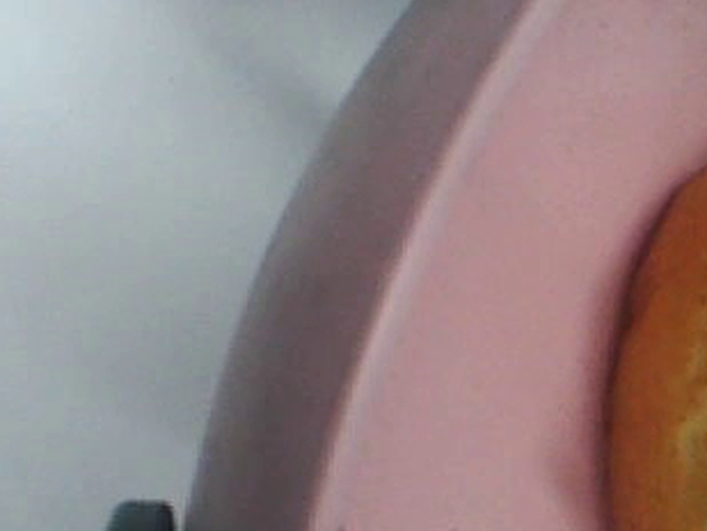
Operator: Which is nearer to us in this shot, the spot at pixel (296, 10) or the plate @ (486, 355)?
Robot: The plate @ (486, 355)
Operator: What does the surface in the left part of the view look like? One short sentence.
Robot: It's a plain, pale whitish-grey surface.
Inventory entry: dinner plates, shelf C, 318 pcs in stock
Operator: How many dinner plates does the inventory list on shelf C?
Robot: 318 pcs
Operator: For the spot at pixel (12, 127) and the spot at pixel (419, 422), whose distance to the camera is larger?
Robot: The spot at pixel (12, 127)
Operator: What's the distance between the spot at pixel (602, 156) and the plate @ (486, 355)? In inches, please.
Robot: 1.3 inches
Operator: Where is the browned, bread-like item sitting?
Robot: on the plate
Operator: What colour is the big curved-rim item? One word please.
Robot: Pink
